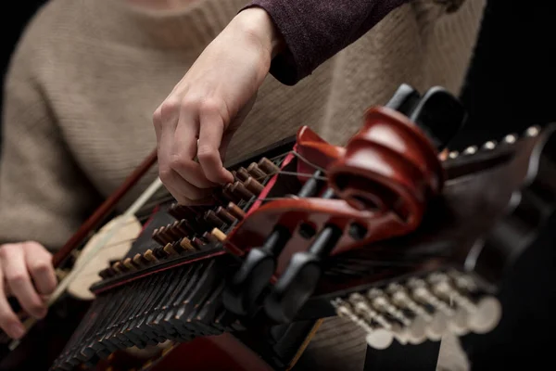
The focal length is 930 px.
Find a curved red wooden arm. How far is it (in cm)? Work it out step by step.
Pixel: (359, 185)
Endpoints: (227, 246), (435, 149)
Size in the image = √((435 - 227)² + (246 - 149)²) = 230 px
Actual size ≈ 13.1 cm
Distance = focal length × actual size / size in the image = 930 × 13.1 / 230 = 53.0 cm
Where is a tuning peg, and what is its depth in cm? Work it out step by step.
Pixel: (472, 309)
Endpoints: (432, 275), (497, 324)
Size in the image = √((497 - 432)² + (324 - 275)²) = 81 px
Actual size ≈ 4.3 cm
Distance = focal length × actual size / size in the image = 930 × 4.3 / 81 = 49.4 cm
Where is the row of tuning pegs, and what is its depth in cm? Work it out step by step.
Pixel: (421, 310)
Endpoints: (337, 313), (500, 306)
Size in the image = √((500 - 337)² + (313 - 306)²) = 163 px
Actual size ≈ 9.1 cm
Distance = focal length × actual size / size in the image = 930 × 9.1 / 163 = 51.9 cm
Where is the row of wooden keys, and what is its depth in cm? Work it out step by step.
Pixel: (201, 219)
Endpoints: (105, 278), (277, 167)
Size in the image = √((277 - 105)² + (278 - 167)²) = 205 px
Actual size ≈ 15.9 cm
Distance = focal length × actual size / size in the image = 930 × 15.9 / 205 = 72.1 cm
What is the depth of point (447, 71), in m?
0.946
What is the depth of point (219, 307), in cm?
62.2
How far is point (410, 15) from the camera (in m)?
0.842
